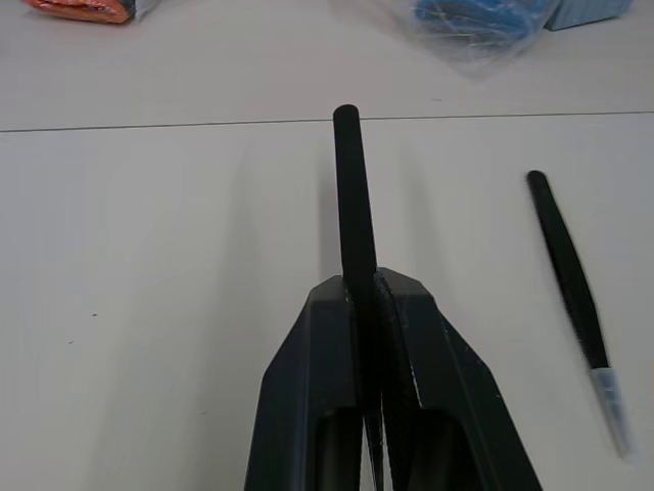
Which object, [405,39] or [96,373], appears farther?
[405,39]

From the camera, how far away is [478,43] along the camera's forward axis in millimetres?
262

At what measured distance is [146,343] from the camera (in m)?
0.136

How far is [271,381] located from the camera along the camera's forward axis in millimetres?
64

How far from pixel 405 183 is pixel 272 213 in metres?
0.060

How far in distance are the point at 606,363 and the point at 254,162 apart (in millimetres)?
158

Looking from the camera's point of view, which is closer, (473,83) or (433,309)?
(433,309)

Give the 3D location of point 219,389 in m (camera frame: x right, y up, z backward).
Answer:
(-0.034, -0.045, -0.125)

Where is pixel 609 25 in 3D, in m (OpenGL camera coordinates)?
(0.199, 0.154, -0.281)

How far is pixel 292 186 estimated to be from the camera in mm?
178

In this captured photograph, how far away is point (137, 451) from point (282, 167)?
4.87 inches

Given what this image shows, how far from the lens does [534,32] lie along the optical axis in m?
0.260

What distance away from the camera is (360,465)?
0.063 meters

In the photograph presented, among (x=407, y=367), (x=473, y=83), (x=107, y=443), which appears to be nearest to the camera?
(x=407, y=367)

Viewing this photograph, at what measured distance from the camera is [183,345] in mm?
135

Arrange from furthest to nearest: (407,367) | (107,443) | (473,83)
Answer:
(473,83) → (107,443) → (407,367)

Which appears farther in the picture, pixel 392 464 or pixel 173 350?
pixel 173 350

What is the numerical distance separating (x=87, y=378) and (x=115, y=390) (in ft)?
0.037

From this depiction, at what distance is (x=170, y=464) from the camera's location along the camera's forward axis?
4.43 inches

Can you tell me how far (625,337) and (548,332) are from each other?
0.086 feet

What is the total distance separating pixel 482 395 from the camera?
6.1 cm

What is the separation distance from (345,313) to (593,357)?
10.3 cm

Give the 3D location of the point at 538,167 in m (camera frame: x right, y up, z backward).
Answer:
(0.097, 0.035, -0.184)
